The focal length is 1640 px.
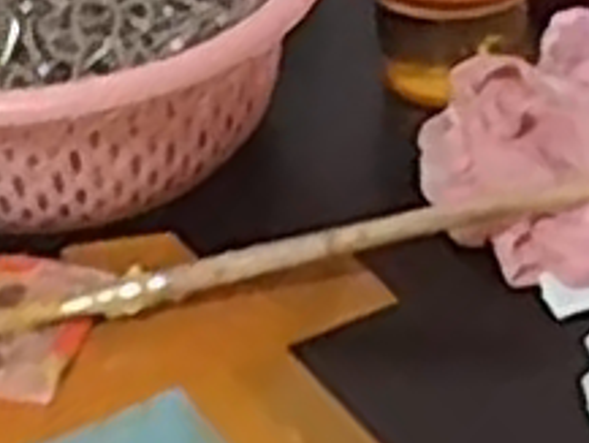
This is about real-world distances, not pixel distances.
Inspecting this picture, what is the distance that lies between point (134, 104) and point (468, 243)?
0.135m

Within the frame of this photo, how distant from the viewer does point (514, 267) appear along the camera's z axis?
0.606 metres

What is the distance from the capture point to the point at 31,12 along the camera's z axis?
2.214 feet

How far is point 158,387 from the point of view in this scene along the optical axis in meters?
0.574

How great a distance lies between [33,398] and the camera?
1.889ft

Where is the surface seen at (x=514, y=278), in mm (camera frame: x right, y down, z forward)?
(81, 21, 606)

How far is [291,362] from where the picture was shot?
22.80 inches

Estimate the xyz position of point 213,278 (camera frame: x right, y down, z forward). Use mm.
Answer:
(-29, 20, 596)

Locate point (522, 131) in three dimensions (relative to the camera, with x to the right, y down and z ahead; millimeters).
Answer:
(91, -36, 649)

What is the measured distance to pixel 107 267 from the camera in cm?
63.0

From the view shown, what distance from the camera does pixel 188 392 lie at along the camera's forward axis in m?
0.574

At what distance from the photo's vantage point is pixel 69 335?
0.596 m

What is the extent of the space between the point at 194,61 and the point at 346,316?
117 mm

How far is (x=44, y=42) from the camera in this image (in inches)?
26.01
